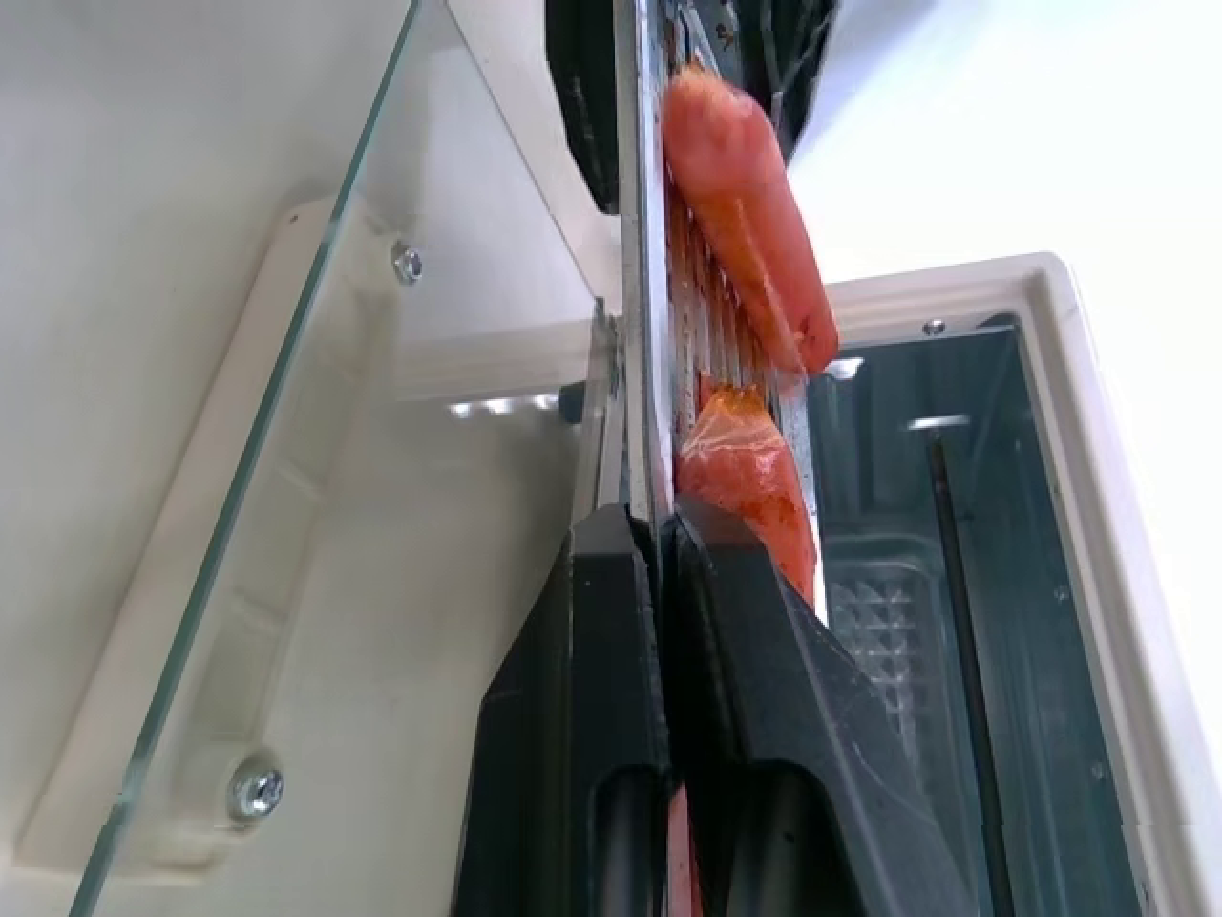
camera to the sausage @ 718,142 distance pls
In millimetres, please. Format: JSON
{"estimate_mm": 117}
How wide does the sausage @ 718,142 measure? In millimetres, please. Format: JSON
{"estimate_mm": 18}
